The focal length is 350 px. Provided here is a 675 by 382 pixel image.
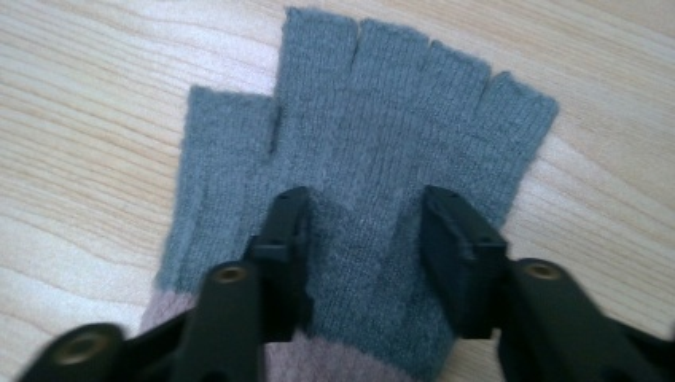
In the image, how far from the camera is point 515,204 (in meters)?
0.118

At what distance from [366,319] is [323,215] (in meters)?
0.030

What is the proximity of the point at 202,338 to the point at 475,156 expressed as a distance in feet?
0.273

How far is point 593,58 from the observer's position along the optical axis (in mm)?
126

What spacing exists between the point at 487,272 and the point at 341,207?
0.042 m

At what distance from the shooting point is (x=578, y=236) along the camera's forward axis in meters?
0.116

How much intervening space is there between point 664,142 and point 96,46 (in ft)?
0.682

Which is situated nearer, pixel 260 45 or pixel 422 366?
pixel 422 366

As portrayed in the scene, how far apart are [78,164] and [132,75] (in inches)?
1.46

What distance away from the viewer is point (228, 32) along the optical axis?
0.421ft

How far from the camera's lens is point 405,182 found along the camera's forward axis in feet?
0.323

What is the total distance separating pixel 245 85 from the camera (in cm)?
12.5

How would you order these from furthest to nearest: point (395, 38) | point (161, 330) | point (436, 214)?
point (395, 38)
point (436, 214)
point (161, 330)

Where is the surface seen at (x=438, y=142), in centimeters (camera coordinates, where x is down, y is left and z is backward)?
(-1.4, -2.9, -10.0)

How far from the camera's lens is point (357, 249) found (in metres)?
0.095

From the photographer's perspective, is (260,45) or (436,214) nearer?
(436,214)

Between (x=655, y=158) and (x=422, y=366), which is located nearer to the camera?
(x=422, y=366)

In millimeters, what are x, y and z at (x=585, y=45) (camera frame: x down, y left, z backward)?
(-54, -92, -127)

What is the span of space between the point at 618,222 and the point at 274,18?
14.2 cm

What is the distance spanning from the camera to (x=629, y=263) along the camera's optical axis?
115 millimetres

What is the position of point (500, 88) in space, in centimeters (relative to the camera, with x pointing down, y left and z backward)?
(-3.7, -5.9, -12.4)

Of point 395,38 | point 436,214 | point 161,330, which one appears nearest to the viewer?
point 161,330

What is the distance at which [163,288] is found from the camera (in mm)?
105
